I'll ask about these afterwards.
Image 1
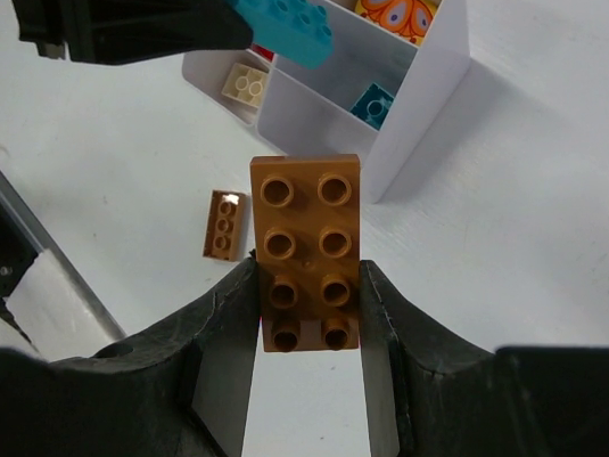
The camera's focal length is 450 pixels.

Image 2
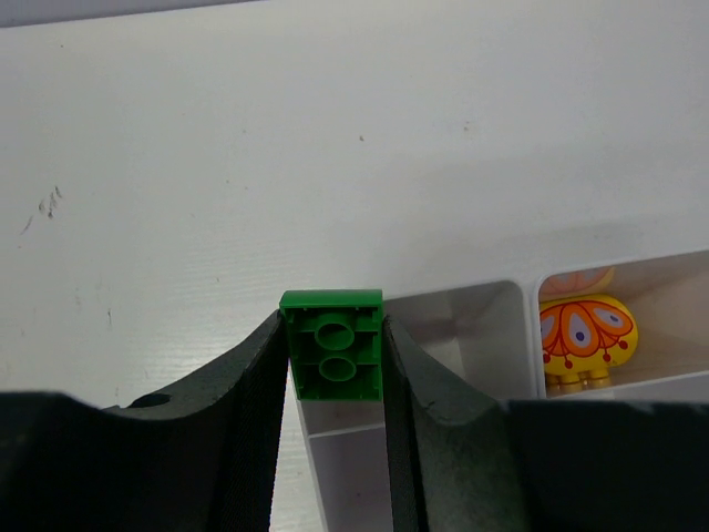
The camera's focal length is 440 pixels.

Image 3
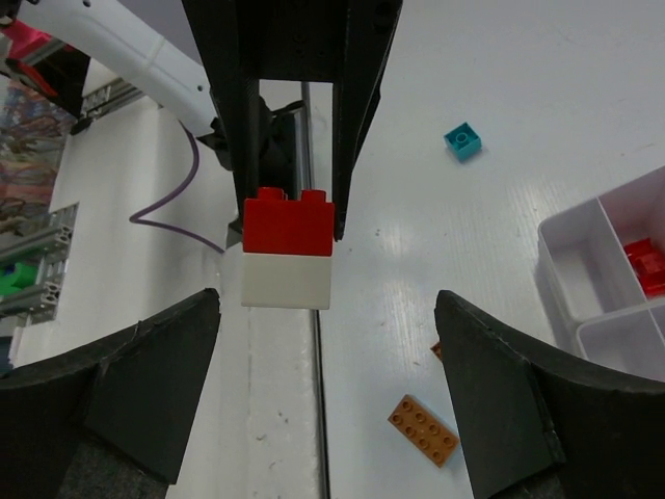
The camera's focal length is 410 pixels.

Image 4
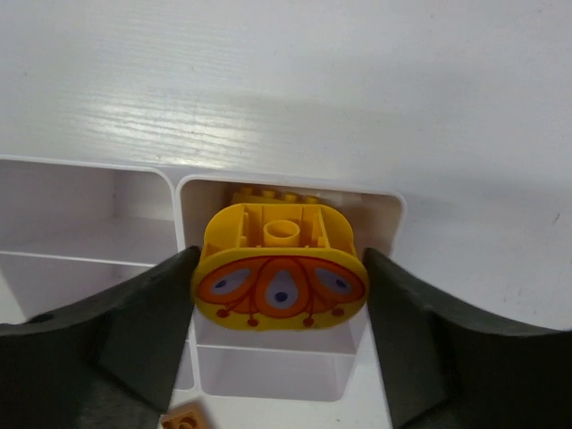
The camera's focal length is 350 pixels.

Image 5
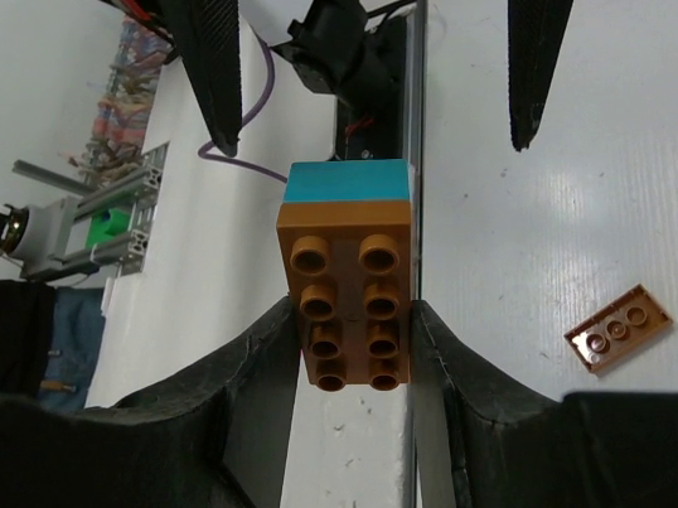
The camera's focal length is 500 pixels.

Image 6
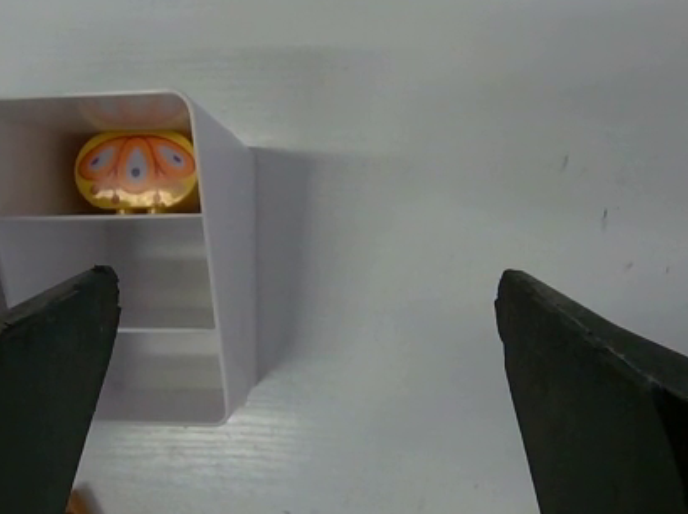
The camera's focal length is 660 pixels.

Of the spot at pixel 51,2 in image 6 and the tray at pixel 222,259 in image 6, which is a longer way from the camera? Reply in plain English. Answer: The spot at pixel 51,2 in image 6, it's more distant.
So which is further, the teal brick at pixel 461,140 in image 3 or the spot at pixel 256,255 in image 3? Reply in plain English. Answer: The teal brick at pixel 461,140 in image 3, by depth.
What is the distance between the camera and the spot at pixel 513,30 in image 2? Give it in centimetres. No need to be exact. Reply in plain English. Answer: I'd say 36 centimeters.
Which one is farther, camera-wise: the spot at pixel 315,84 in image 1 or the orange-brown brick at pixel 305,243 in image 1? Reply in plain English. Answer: The more distant is the spot at pixel 315,84 in image 1.
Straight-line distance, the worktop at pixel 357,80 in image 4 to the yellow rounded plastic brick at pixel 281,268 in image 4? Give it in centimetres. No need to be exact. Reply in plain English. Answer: Just about 20 centimeters.
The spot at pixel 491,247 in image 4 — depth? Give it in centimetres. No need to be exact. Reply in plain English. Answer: Around 28 centimeters.
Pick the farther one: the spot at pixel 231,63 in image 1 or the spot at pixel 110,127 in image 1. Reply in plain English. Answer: The more distant is the spot at pixel 110,127 in image 1.
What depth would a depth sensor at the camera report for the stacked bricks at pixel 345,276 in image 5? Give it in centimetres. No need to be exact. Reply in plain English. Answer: It's about 12 centimeters away.
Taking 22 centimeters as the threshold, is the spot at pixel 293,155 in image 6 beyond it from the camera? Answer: Yes.
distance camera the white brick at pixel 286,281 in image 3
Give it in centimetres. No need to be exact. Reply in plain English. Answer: I'd say 14 centimeters.
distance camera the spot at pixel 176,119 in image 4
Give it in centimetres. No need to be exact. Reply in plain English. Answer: 27 centimeters from the camera.
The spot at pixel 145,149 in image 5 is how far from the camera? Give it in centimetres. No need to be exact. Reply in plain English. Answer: I'd estimate 95 centimeters.
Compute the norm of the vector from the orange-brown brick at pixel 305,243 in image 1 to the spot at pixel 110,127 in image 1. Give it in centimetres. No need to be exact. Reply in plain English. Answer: It comes to 45 centimeters.
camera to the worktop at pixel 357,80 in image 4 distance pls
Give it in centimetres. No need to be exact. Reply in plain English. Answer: Maybe 27 centimeters.
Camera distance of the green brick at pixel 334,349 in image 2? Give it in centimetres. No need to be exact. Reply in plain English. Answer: Roughly 15 centimeters.
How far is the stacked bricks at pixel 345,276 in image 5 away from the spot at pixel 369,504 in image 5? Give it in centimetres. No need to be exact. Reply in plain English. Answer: Estimated: 36 centimeters.
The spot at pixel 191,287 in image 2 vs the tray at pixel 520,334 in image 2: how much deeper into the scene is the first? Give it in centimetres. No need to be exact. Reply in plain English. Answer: Roughly 13 centimeters farther from the camera.
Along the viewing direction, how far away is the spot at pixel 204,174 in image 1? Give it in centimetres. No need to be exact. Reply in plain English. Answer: The camera is 45 centimeters from the spot at pixel 204,174 in image 1.
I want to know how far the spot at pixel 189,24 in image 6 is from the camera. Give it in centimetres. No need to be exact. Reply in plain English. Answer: It's roughly 38 centimeters from the lens.
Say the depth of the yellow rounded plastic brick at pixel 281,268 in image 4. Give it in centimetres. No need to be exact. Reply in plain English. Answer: The camera is 12 centimeters from the yellow rounded plastic brick at pixel 281,268 in image 4.
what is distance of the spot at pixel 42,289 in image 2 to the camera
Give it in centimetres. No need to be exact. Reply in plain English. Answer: Around 31 centimeters.
